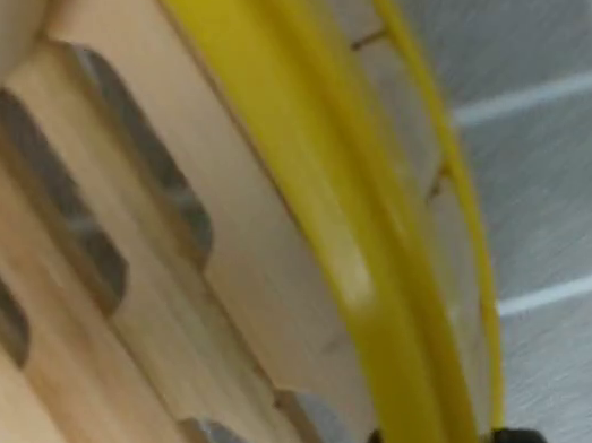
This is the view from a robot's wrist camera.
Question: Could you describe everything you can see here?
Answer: A curved, glossy yellow band runs down the picture beside pale wooden slats that have rounded openings between them. To the right is a grey tiled surface with light lines between the tiles. The view is close up, tilted and a little blurry.

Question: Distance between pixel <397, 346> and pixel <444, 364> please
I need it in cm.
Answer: About 0.6 cm

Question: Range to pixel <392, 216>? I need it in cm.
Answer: About 8.1 cm

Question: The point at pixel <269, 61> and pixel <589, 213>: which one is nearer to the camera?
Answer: The point at pixel <269, 61>

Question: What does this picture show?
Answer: It shows a close-up of a wooden slatted object with a curved yellow edge, against grey tiles.

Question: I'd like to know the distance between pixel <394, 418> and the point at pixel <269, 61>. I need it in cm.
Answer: About 3.0 cm

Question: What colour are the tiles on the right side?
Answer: The tiles are grey.

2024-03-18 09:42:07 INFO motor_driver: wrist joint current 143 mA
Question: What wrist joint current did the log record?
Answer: The log recorded a wrist joint current of 143 mA.

